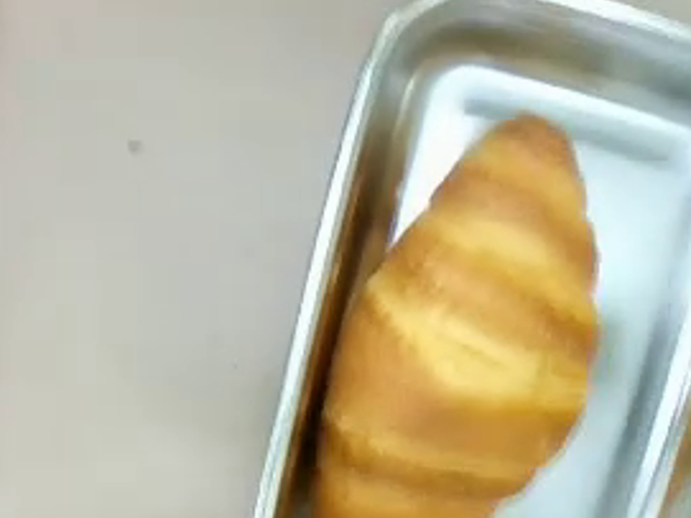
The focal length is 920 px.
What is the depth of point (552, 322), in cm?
23.0
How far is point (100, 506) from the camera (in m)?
0.279
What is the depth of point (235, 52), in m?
0.255
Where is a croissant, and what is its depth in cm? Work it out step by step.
Pixel: (470, 335)
Endpoints: (358, 298), (556, 451)
Size in pixels = sqrt((556 - 358)**2 + (451 - 298)**2) = 250 px
Actual size ~ 6.5 cm
Depth = focal length * actual size / size in pixels = 920 * 6.5 / 250 = 23.9 cm
